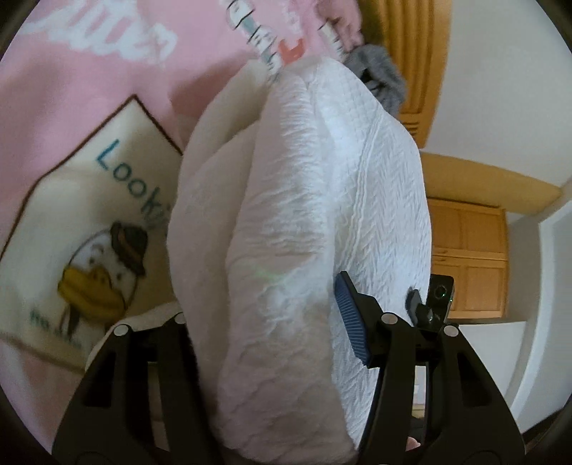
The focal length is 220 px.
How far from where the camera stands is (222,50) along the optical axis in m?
0.16

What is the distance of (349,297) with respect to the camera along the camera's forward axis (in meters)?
0.10

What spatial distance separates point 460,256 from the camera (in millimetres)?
1281

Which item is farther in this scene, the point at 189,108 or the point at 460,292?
the point at 460,292

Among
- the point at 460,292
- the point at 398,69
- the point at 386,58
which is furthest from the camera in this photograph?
the point at 460,292

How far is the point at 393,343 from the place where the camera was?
0.06 m

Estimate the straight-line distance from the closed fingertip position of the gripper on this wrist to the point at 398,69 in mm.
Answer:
989

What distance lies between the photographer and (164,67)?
0.11 metres

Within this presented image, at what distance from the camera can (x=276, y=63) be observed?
25.6cm

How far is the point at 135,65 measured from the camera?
0.09 metres

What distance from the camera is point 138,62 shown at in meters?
0.09

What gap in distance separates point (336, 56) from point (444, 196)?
1545 mm

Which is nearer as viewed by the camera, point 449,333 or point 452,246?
point 449,333

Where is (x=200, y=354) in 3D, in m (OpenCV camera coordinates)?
(-0.032, 0.048, 0.067)

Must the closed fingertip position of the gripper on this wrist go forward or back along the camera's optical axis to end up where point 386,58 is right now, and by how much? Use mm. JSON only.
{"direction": "forward", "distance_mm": 347}

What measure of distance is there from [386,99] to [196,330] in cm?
77.0

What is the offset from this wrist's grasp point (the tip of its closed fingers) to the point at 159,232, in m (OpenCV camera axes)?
(-0.084, -0.030, 0.002)

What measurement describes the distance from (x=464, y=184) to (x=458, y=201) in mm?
252

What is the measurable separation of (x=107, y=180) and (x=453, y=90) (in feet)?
3.95

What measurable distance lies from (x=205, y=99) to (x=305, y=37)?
35.2 centimetres

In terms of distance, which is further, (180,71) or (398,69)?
(398,69)

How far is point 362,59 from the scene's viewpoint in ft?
1.53

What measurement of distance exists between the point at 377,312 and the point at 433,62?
1.02 m

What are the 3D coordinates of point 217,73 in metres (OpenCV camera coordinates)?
(-0.063, -0.139, 0.162)

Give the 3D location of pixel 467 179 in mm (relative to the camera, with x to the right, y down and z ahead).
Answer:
(1312, -330, 1183)

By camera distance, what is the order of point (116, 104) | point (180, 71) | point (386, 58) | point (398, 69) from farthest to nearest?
point (398, 69), point (386, 58), point (180, 71), point (116, 104)

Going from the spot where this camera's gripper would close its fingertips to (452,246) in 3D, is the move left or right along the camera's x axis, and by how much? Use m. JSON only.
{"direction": "right", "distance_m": 1.247}
